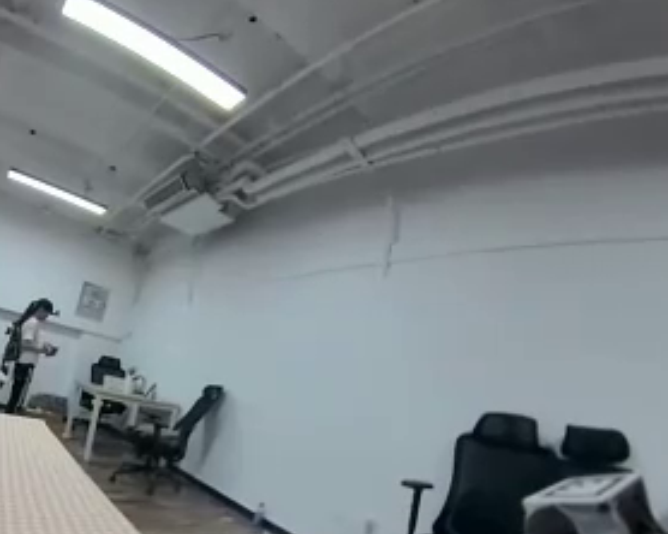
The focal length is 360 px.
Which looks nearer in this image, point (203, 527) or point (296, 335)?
point (203, 527)

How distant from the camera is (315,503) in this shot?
7.229 ft

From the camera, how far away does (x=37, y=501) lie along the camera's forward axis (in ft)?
1.202

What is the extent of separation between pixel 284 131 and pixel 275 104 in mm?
249

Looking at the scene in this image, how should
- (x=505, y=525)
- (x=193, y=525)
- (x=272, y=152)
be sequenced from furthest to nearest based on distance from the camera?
(x=272, y=152) > (x=193, y=525) > (x=505, y=525)

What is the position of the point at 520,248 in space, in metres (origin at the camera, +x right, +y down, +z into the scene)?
(1.123, -0.137, 2.281)

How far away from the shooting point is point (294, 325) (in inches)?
118.71

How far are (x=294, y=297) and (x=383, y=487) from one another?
1.687 metres

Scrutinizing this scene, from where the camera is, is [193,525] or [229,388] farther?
[229,388]

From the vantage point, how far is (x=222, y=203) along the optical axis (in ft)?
11.858

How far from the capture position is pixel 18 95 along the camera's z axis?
2.668 metres

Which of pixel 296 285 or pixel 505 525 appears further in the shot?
pixel 296 285

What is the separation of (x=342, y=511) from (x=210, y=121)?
3242mm

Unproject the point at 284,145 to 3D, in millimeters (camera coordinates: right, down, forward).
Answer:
(-430, -1176, 3565)

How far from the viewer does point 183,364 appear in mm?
3707

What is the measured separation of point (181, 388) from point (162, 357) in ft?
2.284

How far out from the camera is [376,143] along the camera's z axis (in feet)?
8.773

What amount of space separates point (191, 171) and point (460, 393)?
9.870ft

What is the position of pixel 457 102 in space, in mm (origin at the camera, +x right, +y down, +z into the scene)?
(734, -947, 2180)

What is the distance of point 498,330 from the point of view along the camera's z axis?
214.4 cm

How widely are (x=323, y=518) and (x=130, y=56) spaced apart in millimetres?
3839

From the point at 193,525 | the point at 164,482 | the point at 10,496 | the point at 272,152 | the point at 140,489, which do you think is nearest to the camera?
the point at 10,496

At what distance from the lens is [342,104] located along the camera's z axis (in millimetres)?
2884
